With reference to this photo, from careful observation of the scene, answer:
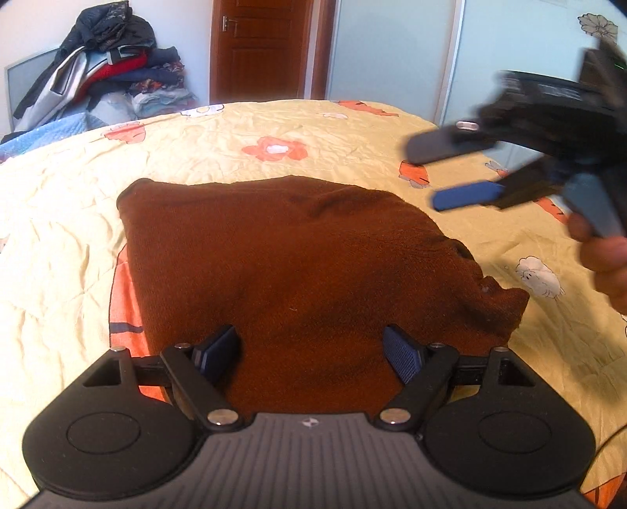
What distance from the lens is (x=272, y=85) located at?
2219mm

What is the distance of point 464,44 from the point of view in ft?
2.129

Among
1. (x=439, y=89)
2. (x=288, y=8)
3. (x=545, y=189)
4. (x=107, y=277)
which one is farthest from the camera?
(x=288, y=8)

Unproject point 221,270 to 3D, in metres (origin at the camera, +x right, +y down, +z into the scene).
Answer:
(-0.052, 0.006, 0.169)

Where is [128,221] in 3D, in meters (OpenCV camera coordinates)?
(-0.148, -0.032, 0.207)

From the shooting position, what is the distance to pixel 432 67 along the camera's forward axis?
2.638 ft

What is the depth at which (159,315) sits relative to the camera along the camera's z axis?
14.1cm

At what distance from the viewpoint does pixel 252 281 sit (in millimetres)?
164

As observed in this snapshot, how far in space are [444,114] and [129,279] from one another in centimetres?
102.5

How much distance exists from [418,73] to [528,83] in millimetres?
1045

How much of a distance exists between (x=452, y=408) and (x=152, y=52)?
2157 mm

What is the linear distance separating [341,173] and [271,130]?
0.193m

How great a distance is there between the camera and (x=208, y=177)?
0.319 metres

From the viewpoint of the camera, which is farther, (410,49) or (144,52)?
(144,52)

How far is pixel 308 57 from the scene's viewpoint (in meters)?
2.151

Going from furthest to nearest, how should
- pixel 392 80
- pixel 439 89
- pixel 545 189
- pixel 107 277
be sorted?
pixel 392 80 > pixel 439 89 > pixel 107 277 > pixel 545 189

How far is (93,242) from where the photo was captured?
8.52 inches

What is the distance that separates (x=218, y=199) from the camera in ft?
0.757

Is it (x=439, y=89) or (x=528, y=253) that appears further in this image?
(x=439, y=89)

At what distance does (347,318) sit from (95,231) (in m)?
0.246

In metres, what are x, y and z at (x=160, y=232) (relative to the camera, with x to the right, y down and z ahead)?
(-0.109, -0.020, 0.195)

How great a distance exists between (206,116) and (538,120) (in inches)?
23.20

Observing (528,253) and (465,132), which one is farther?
(528,253)
